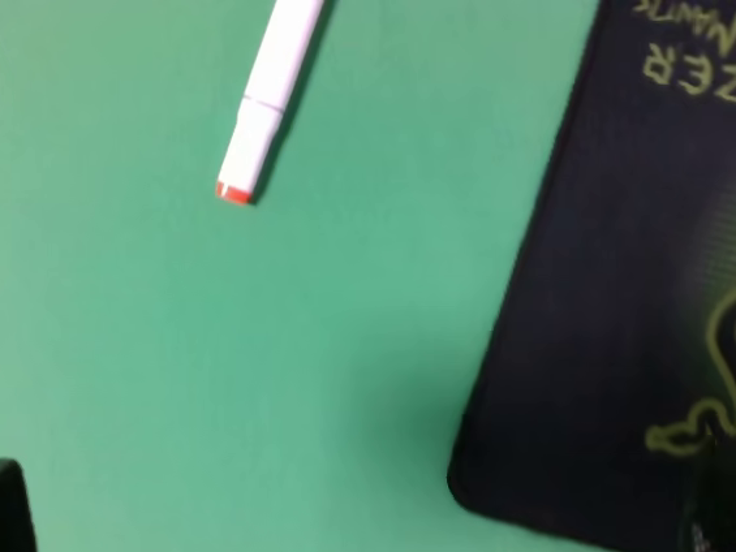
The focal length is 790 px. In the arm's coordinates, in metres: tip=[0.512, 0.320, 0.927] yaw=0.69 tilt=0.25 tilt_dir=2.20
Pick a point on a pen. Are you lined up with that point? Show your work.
Pen: at (271, 95)
Where the gripper would land: (324, 317)
Error right in the picture ≈ -0.019 m
Error up in the picture ≈ 0.082 m
Picture right, in the arm's axes = (cos(yaw), sin(yaw)) = (cos(0.69), sin(0.69)) = (0.771, 0.637)
Picture up, in the arm's axes = (-sin(yaw), cos(yaw)) = (-0.637, 0.771)
Move = error right * picture right + error up * picture up = -0.019 * (0.771, 0.637) + 0.082 * (-0.637, 0.771) = (-0.067, 0.051) m
New position = tip + move = (0.512, 0.320) + (-0.067, 0.051) = (0.445, 0.371) m
Length of the move = sqrt((-0.067)^2 + 0.051^2) = 0.084 m
Lined up (within 0.02 m)? 0.084 >= 0.02, so no
